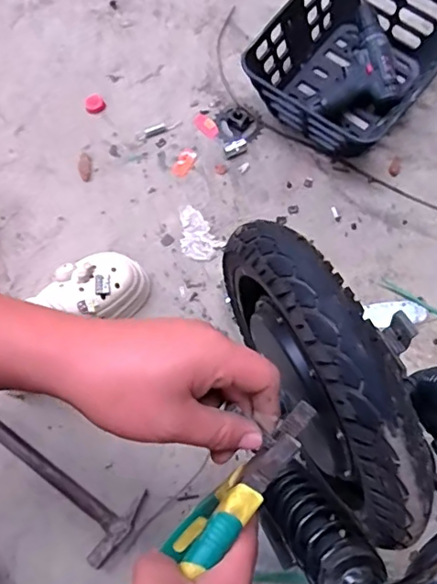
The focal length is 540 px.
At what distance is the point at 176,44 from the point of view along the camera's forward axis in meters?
1.095

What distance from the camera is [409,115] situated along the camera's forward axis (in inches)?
39.78

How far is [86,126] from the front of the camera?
39.83 inches

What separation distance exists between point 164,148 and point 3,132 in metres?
0.289

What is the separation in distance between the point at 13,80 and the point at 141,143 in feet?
0.921

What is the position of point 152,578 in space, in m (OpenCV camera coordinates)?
(-0.036, 0.155, 0.283)

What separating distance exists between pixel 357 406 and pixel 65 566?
0.559 m

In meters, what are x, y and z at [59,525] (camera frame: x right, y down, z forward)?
(-0.234, 0.344, 0.781)

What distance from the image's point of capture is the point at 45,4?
1.126 m

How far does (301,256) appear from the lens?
1.614ft

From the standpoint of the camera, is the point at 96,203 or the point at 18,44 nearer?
the point at 96,203

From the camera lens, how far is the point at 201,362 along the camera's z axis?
0.292 m

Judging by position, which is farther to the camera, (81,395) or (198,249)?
(198,249)

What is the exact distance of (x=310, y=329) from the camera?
0.451m

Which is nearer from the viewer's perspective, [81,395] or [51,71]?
[81,395]

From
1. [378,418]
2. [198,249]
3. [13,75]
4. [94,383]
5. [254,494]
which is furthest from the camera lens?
[13,75]

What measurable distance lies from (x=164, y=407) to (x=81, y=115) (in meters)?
0.861

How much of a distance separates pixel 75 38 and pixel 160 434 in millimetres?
1006

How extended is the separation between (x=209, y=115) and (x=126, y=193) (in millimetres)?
217

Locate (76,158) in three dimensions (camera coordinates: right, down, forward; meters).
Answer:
(-0.251, -0.235, 0.991)

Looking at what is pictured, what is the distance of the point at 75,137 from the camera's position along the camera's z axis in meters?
1.005

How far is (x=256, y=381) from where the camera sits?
1.020ft

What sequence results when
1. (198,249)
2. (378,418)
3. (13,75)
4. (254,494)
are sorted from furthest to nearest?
(13,75) > (198,249) > (378,418) > (254,494)
